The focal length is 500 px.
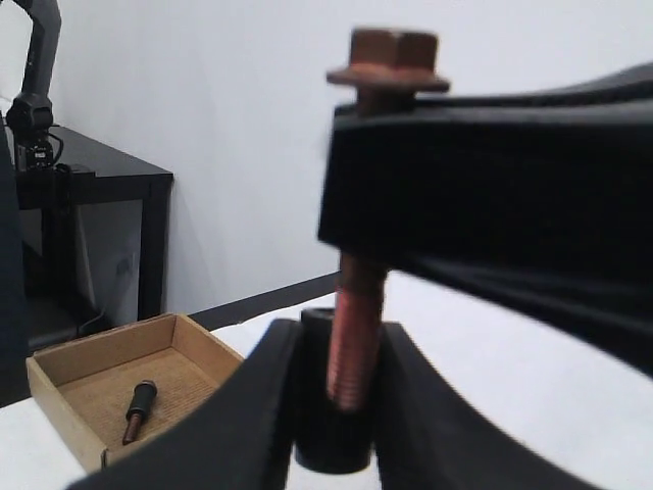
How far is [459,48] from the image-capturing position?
2.604 ft

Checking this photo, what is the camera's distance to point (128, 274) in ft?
5.413

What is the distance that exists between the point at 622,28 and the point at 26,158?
3.888 ft

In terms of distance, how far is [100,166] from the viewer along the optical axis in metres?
1.396

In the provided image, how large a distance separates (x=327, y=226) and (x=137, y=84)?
157.8 centimetres

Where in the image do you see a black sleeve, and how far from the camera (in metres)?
(329, 444), 0.104 metres

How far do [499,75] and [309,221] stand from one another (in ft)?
1.599

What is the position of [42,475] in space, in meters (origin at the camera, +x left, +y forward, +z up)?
(0.217, 0.386, -0.192)

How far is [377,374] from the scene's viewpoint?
103mm

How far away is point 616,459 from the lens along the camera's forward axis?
1.565ft

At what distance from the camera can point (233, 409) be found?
0.078 metres

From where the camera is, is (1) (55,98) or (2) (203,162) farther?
(1) (55,98)

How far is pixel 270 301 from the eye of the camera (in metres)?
0.714

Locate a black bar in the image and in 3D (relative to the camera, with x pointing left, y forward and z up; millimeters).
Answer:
(490,195), at (-24, 75, 4)

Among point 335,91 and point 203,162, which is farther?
point 203,162

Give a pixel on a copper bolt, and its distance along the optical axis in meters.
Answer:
(357, 338), 0.095 meters

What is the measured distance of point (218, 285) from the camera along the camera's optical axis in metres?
1.354

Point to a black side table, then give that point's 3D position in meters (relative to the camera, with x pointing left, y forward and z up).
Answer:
(103, 179), at (0.570, 1.291, 0.112)

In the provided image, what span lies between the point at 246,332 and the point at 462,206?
579 mm

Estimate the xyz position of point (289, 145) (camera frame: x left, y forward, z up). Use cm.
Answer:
(8.2, 108.5, 16.8)

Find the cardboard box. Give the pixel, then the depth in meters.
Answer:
(61,361), 0.482 meters

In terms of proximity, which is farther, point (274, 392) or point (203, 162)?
point (203, 162)
